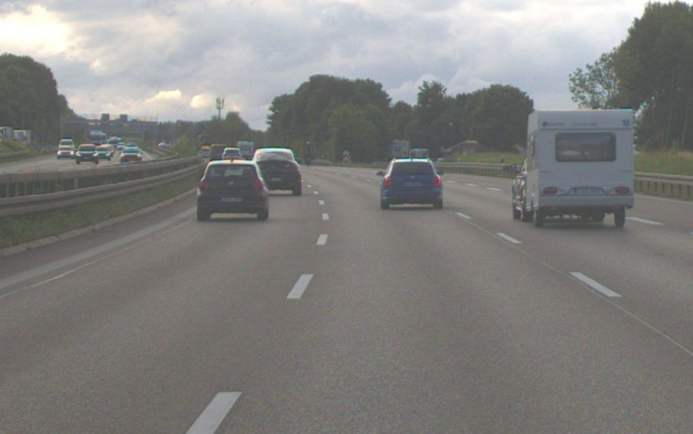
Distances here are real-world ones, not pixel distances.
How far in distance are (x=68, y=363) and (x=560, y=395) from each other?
457cm

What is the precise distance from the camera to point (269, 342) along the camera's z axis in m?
21.8

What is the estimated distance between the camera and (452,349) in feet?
67.8

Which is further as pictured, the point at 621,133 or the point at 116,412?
the point at 621,133

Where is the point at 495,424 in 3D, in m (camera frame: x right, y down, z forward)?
(0.86, 1.19, 15.11)

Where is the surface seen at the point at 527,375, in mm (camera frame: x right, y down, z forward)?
(1270, 1109, 18451)

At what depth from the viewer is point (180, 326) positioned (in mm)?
24074

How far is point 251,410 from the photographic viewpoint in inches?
624

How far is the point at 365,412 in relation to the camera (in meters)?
15.9

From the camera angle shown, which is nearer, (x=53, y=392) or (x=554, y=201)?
(x=53, y=392)

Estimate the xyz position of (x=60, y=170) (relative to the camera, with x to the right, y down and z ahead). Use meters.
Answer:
(-5.51, -0.89, 51.09)

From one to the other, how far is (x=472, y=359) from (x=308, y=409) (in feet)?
13.1

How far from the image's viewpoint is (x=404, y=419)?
15.3 m

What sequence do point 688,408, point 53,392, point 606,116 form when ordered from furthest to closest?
1. point 606,116
2. point 53,392
3. point 688,408

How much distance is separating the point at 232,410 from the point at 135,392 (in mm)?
1574

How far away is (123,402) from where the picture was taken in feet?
55.2

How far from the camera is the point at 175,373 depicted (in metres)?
18.9

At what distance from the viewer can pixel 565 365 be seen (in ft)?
63.3

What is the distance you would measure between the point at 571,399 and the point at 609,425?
1630 mm

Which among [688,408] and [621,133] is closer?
[688,408]

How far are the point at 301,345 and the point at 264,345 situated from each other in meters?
0.30

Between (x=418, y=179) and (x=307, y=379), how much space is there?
54.2 meters

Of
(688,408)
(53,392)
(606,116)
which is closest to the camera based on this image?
(688,408)
